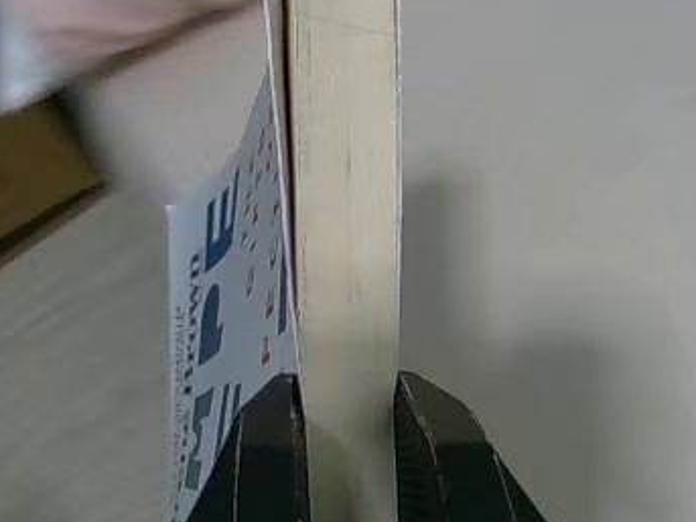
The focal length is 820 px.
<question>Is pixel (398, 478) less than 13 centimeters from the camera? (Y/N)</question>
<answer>Y.</answer>
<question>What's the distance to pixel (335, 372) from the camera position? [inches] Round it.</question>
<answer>Around 4 inches.</answer>
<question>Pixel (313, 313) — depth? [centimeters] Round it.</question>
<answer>Around 10 centimeters.</answer>
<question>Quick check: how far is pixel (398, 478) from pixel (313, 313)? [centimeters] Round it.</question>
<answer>Around 2 centimeters.</answer>
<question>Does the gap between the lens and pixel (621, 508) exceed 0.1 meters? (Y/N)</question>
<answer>Y.</answer>
